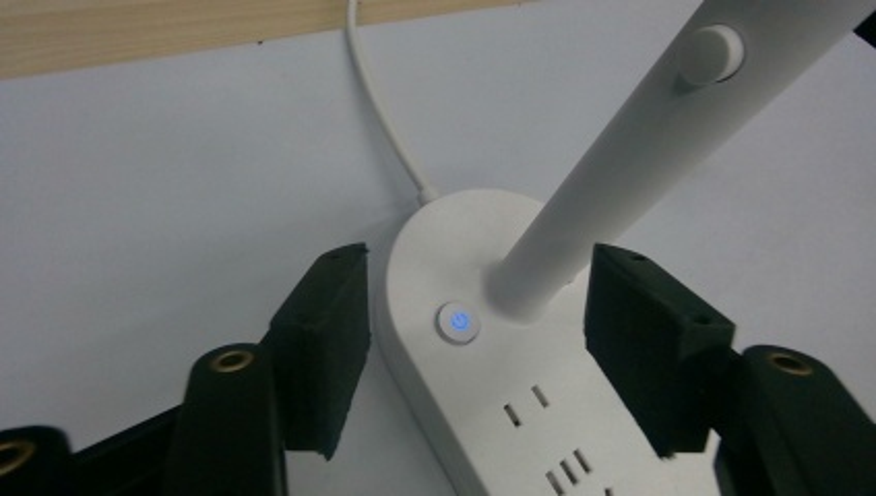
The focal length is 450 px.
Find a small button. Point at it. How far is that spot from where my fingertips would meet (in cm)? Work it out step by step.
Where the fingertips would meet: pixel (476, 278), depth ≈ 11.4 cm
Small button: pixel (457, 323), depth ≈ 15.9 cm
Ahead = object depth - fingertip depth = 15.9 - 11.4 = 4.5 cm
Right of the fingertips ≈ -0.3 cm
Down from the fingertips ≈ 1.9 cm
Straight-line distance = sqrt(ahead^2 + right^2 + down^2) = sqrt(4.5^2 + (-0.3)^2 + 1.9^2) = 4.9 cm
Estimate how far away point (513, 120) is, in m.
0.269
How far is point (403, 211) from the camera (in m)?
0.217
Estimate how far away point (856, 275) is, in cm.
28.0
